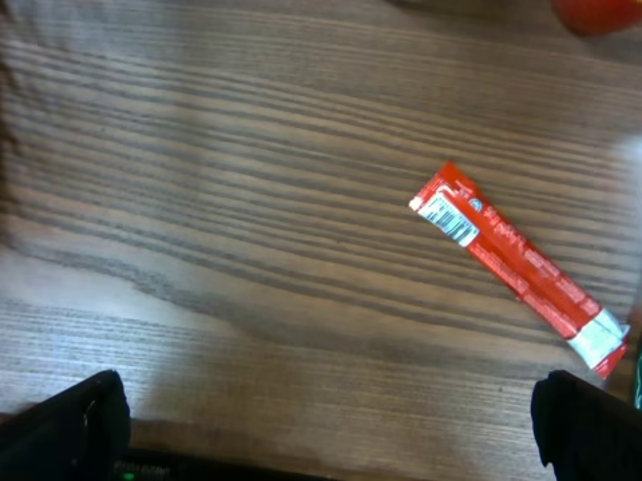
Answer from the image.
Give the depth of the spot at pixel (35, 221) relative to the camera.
260 mm
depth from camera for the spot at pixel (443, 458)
264 mm
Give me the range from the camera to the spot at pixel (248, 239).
254 mm
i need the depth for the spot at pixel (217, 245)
256 mm
